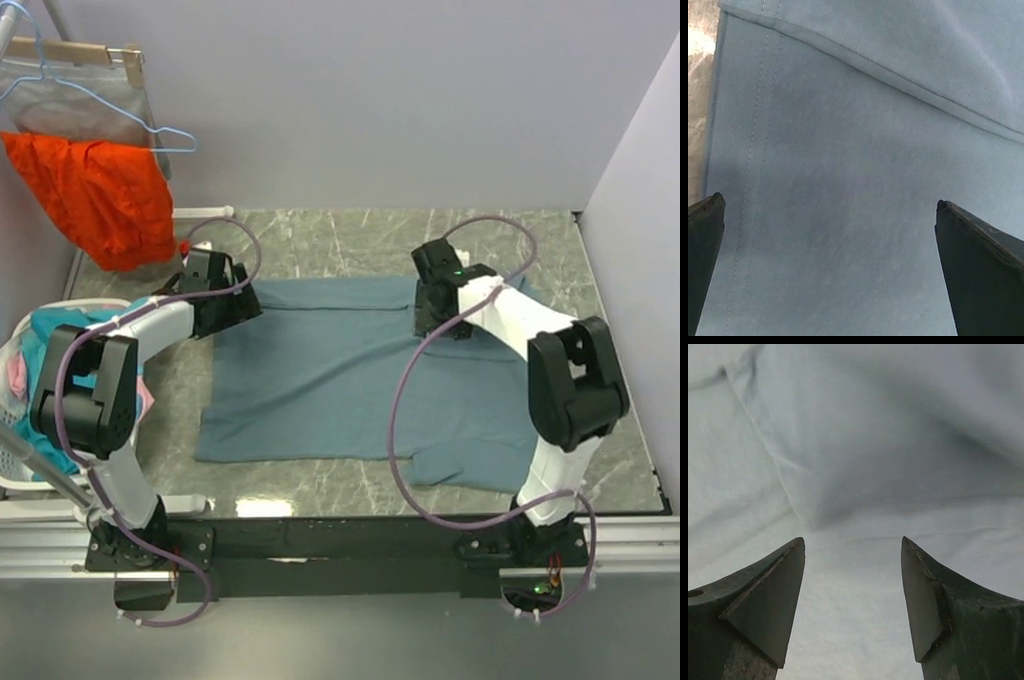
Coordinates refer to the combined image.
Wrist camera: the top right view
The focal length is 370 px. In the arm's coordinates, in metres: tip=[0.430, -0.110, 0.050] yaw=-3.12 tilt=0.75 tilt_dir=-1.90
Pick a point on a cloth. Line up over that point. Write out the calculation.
Cloth: pixel (921, 122)
Spot straight below the gripper: (809, 185)
Gap right in the picture ~ 0.058 m
Gap up in the picture ~ 0.031 m
Picture right, in the arm's axes = (cos(yaw), sin(yaw)) = (cos(-3.12), sin(-3.12)) = (-1.000, -0.022)
Picture up, in the arm's axes = (-sin(yaw), cos(yaw)) = (0.022, -1.000)
Move = gap right * picture right + gap up * picture up = 0.058 * (-1.000, -0.022) + 0.031 * (0.022, -1.000) = (-0.057, -0.032) m
Goal = tip + move = (0.430, -0.110) + (-0.057, -0.032) = (0.373, -0.142) m
Length of the move = sqrt((-0.057)**2 + (-0.032)**2) = 0.065 m
Lined up before moving (within 0.02 m)? 0.065 >= 0.02, so no
